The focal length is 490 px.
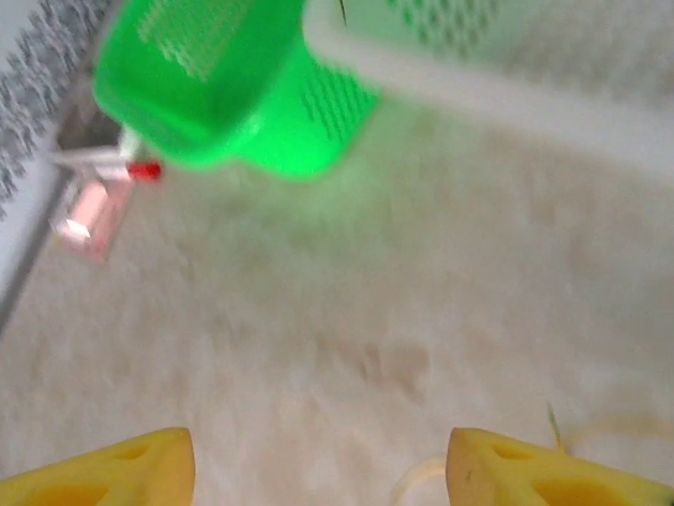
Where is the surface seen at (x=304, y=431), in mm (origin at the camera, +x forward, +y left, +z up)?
(277, 19, -103)

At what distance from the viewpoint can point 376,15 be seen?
0.245 m

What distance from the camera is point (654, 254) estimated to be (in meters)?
0.211

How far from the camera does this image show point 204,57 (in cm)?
44.8

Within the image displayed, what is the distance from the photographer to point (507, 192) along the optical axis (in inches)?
10.22

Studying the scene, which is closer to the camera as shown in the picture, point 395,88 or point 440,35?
point 395,88

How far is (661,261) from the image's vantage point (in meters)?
0.209

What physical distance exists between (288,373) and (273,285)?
0.064m

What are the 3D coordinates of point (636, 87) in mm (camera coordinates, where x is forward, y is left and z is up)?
(234, -140, 78)

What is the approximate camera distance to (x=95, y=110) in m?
0.524

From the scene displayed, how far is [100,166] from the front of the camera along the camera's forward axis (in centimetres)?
50.8

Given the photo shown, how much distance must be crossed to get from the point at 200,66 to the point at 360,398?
0.341 m

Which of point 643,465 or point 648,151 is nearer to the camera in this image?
point 648,151

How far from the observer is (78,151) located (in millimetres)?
513

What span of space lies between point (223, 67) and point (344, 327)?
0.965 ft

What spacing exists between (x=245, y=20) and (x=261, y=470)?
15.19 inches

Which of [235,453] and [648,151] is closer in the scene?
[648,151]
